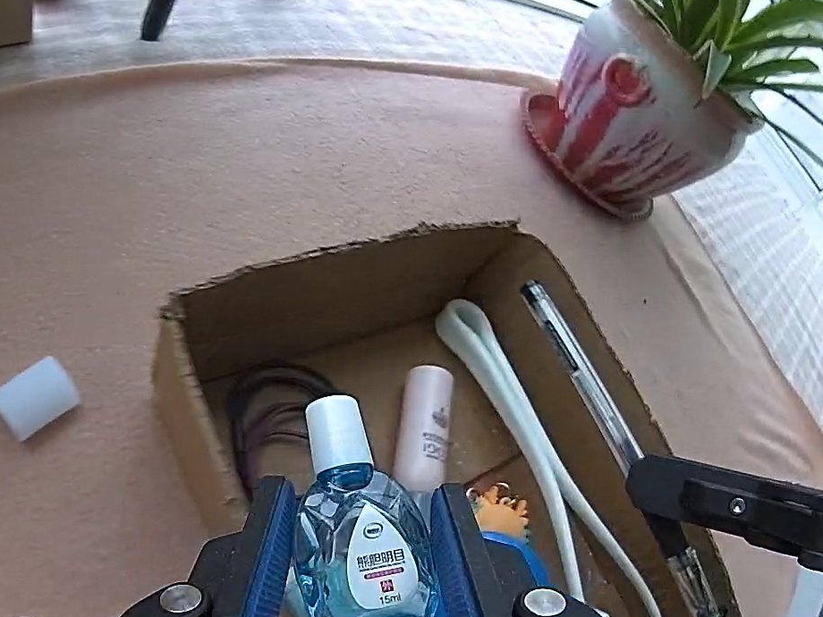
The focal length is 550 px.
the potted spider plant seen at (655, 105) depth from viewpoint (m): 0.300
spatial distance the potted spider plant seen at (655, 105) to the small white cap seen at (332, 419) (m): 0.317
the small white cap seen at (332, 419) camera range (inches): 4.9
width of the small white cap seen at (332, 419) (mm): 13
